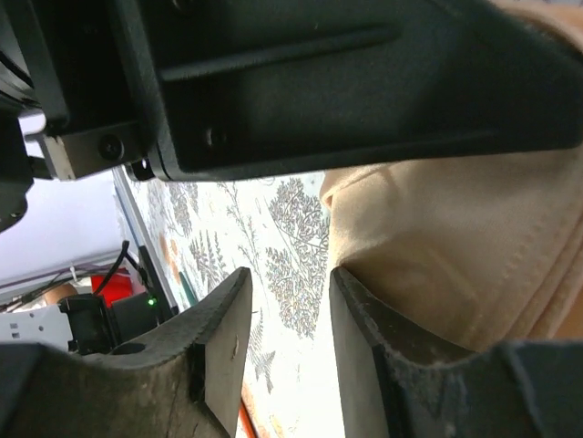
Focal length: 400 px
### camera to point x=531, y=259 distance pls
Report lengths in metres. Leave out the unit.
0.087

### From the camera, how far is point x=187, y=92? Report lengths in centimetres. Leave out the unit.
8.7

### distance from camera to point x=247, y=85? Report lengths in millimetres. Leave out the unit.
88

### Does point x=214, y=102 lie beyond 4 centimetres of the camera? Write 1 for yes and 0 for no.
1

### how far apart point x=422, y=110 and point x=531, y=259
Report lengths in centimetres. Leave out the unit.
4.4

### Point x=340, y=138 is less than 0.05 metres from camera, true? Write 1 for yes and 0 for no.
0

